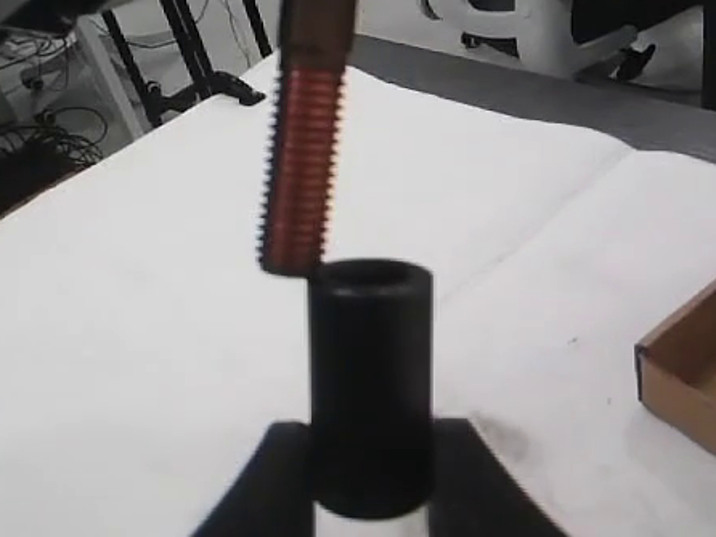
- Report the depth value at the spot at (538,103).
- 639 millimeters.
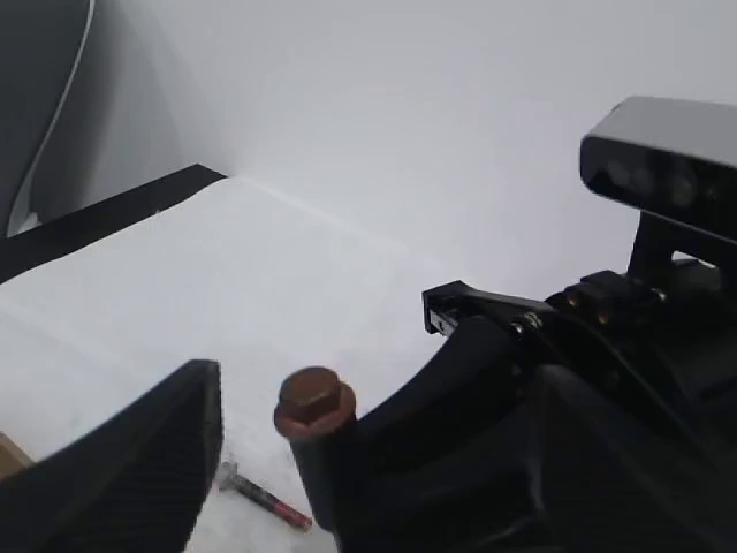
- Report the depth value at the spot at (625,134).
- 156 millimeters.
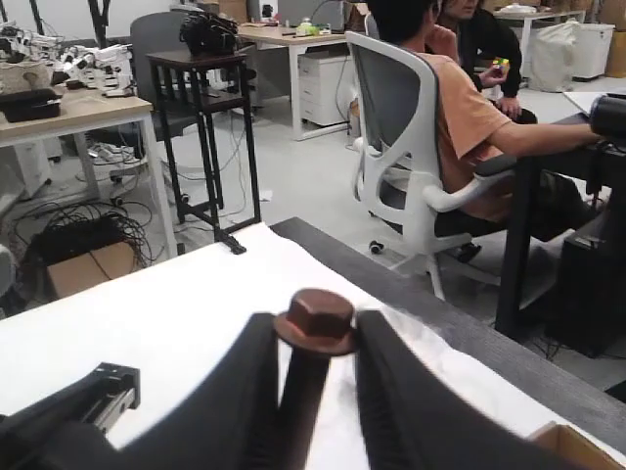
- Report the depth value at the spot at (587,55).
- 4356 millimeters.
